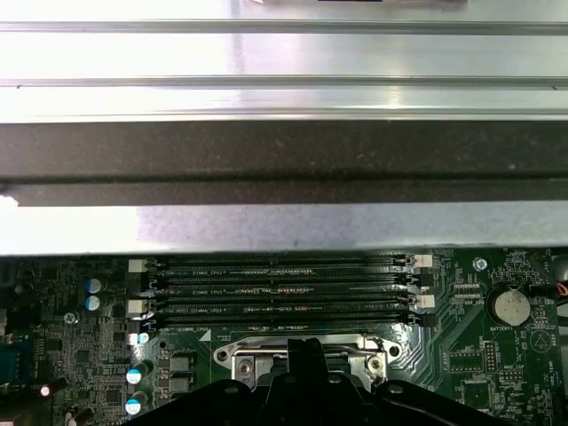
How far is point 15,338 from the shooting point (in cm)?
18.4

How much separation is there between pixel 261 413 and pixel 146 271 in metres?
0.112

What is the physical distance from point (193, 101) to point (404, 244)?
0.207 meters

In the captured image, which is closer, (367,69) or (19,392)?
(19,392)

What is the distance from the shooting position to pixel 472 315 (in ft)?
0.645

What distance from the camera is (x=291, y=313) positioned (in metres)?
0.192

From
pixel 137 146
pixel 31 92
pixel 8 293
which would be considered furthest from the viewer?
pixel 31 92

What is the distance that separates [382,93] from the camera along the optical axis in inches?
9.12

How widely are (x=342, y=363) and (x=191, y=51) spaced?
0.694ft

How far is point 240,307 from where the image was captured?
192mm

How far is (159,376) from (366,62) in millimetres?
230

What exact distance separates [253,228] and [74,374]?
193 mm

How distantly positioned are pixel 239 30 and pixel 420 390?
0.745 ft

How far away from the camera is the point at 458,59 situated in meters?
0.236

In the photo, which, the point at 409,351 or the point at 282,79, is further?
the point at 282,79

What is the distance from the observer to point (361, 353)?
7.37 inches

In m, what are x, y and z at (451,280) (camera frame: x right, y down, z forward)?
(0.095, 0.036, 0.199)

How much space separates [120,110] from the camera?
22.4 cm

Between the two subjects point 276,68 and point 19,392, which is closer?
point 19,392

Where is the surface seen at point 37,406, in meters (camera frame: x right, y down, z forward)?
(-0.123, 0.095, 0.174)

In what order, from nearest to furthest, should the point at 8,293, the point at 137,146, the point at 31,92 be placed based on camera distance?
the point at 137,146 < the point at 8,293 < the point at 31,92

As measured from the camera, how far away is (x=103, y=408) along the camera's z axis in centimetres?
18.5

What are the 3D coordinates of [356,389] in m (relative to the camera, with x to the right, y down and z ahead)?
(0.022, 0.052, 0.105)
